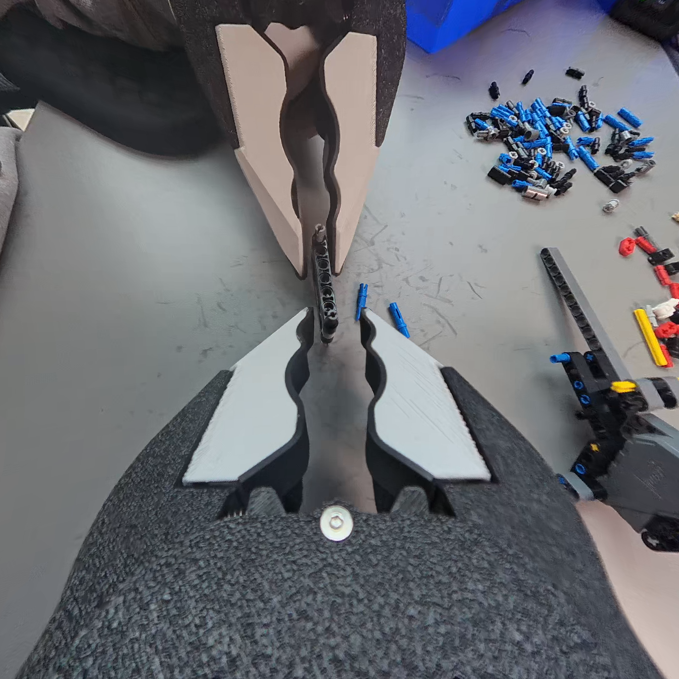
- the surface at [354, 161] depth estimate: 13.9 cm
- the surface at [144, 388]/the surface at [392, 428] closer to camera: the surface at [392, 428]
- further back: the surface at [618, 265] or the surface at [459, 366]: the surface at [618, 265]
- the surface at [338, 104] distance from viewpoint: 12.9 cm
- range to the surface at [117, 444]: 13.9 cm
